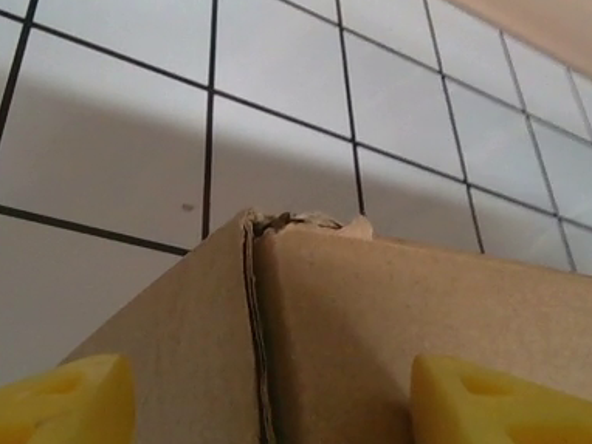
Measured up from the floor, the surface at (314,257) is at 157 millimetres.
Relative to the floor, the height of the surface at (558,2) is 34 millimetres.
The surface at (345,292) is 159 millimetres above the floor.
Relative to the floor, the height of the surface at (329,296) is 159 millimetres.
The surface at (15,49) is 0 millimetres above the floor.
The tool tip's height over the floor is 154 millimetres.
